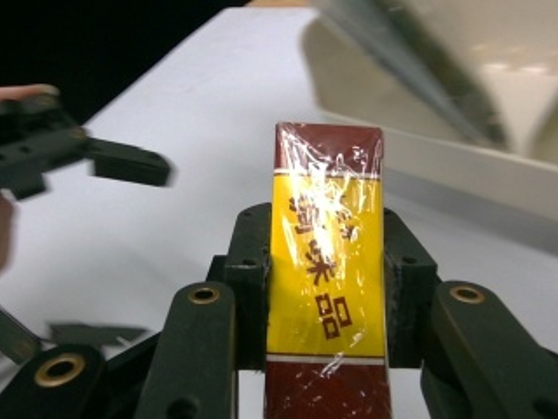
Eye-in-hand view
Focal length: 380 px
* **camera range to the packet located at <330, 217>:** 3.3 inches.
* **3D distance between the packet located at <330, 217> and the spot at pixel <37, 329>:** 11.5 inches.
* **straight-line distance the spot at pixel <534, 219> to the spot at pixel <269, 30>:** 15.2 inches.
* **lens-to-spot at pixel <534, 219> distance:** 8.0 inches.
